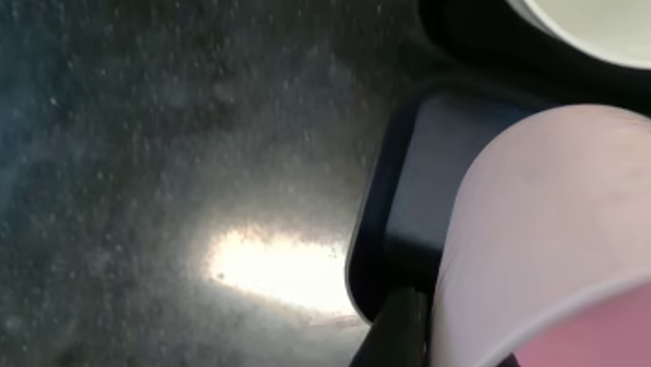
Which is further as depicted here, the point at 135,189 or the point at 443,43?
the point at 135,189

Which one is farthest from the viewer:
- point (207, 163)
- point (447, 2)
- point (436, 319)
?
point (207, 163)

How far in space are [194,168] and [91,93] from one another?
0.046m

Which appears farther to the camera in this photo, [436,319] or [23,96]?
[23,96]

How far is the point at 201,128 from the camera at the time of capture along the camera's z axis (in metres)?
0.226

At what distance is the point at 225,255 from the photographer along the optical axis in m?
0.233

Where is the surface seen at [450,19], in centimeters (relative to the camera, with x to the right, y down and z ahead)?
(4.4, -5.8, 20.4)

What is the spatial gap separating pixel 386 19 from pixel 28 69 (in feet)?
0.434

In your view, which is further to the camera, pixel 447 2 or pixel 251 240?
pixel 251 240

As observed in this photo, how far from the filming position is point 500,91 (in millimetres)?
198

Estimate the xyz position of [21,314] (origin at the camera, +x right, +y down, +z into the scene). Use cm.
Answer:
(-11.5, 5.0, 24.9)

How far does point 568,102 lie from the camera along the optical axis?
0.196 m

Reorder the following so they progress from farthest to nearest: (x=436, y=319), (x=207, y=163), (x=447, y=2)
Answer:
(x=207, y=163), (x=447, y=2), (x=436, y=319)

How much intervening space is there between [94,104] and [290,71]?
0.241 ft

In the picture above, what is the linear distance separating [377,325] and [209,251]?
0.154 meters

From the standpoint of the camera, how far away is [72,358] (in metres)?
0.250

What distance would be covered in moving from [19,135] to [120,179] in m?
0.041

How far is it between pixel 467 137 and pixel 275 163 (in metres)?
0.071

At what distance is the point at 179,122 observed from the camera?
0.743 feet

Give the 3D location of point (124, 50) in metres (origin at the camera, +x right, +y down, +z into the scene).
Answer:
(-0.072, -0.049, 0.224)

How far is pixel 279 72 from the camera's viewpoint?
0.714 feet

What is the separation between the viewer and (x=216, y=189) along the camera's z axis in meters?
0.229

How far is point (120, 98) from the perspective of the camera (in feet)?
0.748
